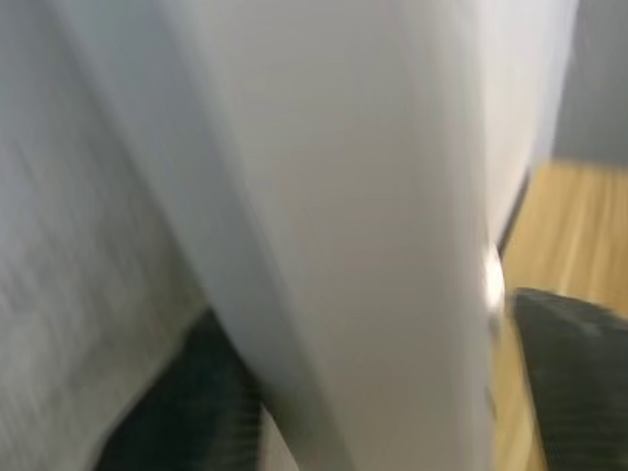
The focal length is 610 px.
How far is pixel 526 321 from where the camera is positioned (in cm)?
8.3

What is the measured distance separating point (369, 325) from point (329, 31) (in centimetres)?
3.1

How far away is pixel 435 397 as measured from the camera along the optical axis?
7.4cm

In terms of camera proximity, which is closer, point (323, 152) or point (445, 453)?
point (323, 152)

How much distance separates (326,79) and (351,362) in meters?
0.033

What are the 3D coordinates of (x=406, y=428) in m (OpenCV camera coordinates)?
(0.012, 0.025, 0.078)

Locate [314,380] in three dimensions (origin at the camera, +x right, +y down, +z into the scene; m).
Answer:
(0.000, 0.017, 0.072)

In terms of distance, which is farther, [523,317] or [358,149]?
[523,317]

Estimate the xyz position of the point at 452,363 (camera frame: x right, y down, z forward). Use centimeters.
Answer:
(1.6, 1.5, 7.0)

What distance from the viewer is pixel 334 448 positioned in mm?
82

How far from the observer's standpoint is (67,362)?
82mm

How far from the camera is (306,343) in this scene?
0.068 m

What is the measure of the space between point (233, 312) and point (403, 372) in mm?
21

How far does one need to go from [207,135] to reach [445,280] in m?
0.028

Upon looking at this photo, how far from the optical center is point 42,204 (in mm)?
75

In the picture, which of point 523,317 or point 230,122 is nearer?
point 230,122

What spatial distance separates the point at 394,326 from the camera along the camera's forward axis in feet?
0.217

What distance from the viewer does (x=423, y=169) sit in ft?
0.185

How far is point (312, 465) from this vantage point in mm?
86
